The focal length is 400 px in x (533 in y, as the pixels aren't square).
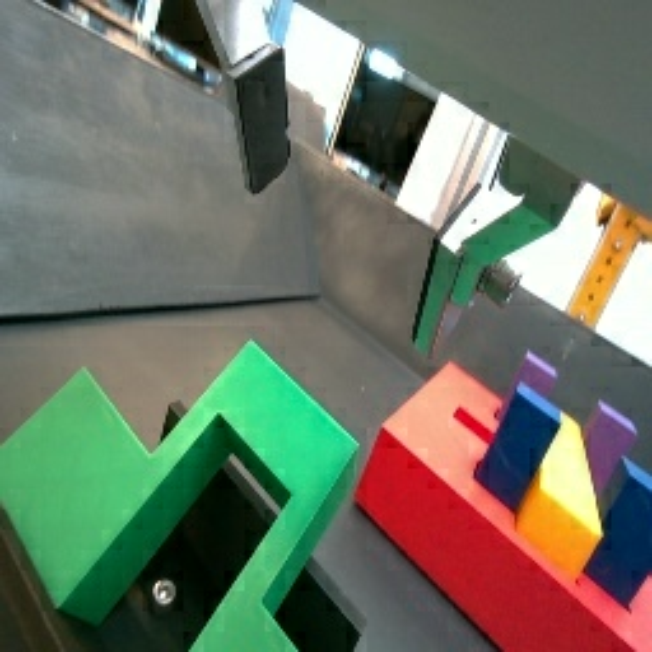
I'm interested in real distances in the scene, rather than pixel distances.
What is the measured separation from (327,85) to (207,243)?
251.2cm

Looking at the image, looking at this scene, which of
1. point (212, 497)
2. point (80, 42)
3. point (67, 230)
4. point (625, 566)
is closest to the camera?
point (212, 497)

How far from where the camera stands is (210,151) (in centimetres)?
47.1

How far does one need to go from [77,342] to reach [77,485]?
16.6 cm

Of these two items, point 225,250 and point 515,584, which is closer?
point 515,584

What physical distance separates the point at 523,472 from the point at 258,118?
0.24 metres

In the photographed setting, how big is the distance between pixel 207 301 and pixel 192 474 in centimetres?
27.2

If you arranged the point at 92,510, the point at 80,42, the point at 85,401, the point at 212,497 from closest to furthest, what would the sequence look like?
the point at 92,510 < the point at 85,401 < the point at 212,497 < the point at 80,42

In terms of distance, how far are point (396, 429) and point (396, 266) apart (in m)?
0.33

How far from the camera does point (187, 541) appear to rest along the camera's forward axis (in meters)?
0.20

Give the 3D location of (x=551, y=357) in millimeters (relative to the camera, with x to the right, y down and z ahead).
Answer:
(292, 31, 494)

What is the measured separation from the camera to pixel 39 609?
12.1cm

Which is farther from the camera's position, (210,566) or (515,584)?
(515,584)

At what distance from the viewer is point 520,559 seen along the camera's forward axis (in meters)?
0.24

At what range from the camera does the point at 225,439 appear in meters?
0.17

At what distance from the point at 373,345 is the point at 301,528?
44.4 centimetres

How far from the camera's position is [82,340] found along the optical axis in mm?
291

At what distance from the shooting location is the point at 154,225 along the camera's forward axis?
380 mm

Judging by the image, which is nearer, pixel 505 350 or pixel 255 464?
pixel 255 464

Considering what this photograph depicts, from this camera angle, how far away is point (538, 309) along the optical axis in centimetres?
50.3

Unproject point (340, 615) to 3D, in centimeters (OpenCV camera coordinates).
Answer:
(0.8, 8.5, 15.5)

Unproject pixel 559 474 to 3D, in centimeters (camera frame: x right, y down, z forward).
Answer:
(16.4, 7.7, 26.9)

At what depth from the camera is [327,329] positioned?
1.772 feet
